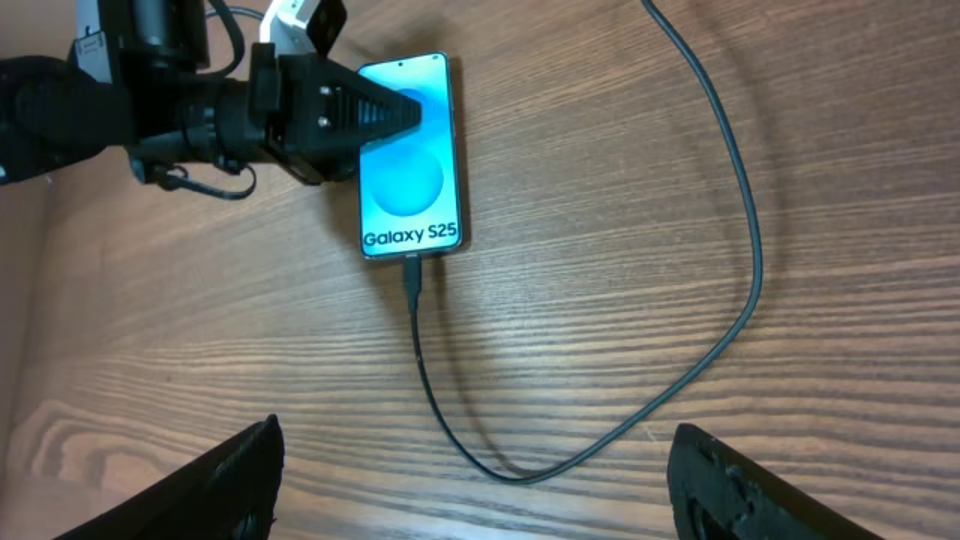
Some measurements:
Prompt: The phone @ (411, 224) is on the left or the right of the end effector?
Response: left

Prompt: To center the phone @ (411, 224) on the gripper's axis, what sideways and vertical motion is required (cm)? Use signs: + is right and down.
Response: [-4.4, 3.8]

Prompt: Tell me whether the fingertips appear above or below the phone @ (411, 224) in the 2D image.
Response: below

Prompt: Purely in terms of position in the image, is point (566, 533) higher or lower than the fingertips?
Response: lower

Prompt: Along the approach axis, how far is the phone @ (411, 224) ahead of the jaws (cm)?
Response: 24.0

